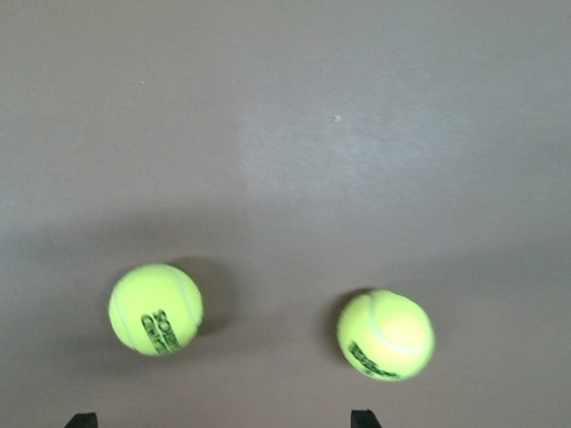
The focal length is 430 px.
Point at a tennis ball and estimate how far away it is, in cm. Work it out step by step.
Location: (156, 301)
Edges: (108, 310), (201, 310)
Size in pixels = 201 - 108 = 93 px
Physical size ~ 6.5 cm
Distance = focal length * physical size / size in pixels = 430 * 6.5 / 93 = 30.1 cm
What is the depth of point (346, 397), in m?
0.369
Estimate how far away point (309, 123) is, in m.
0.330
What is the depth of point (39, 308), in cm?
35.4
